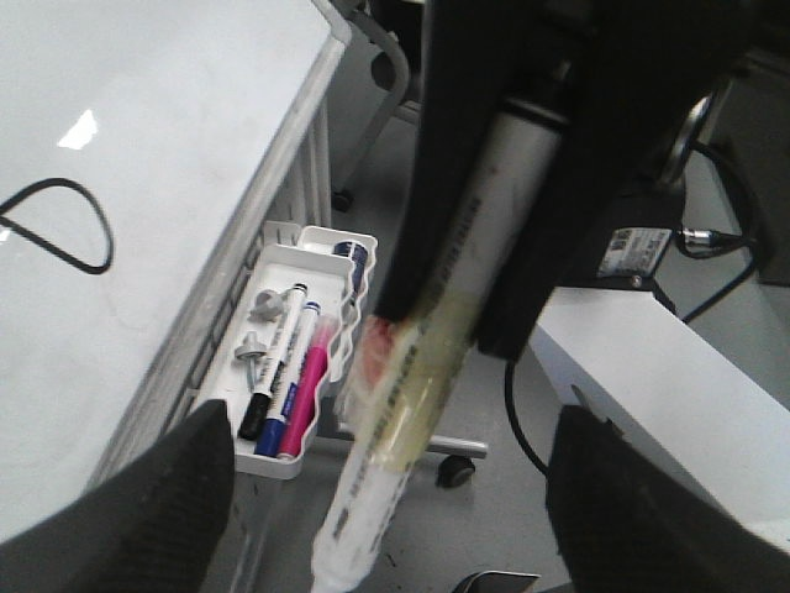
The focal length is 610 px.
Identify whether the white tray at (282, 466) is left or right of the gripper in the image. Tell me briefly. To center on the white tray at (282, 466), the arm must translate left.
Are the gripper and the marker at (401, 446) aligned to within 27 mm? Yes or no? yes
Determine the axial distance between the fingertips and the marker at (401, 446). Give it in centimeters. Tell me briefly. The gripper's remaining advance to be level with the marker at (401, 446) is 2 cm.
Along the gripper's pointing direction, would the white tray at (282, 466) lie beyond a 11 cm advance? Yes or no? yes
